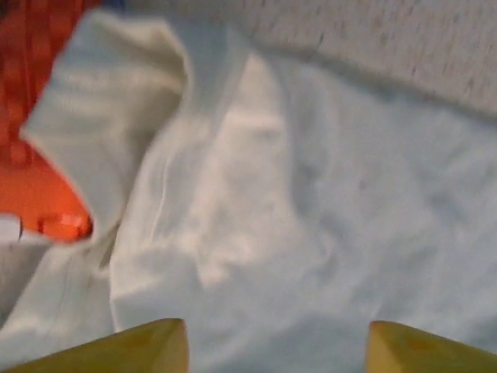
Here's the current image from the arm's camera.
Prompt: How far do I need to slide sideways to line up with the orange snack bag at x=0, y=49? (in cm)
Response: left: 8.6 centimeters

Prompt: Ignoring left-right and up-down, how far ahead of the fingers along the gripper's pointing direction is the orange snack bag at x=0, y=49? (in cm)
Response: 6.9 centimeters

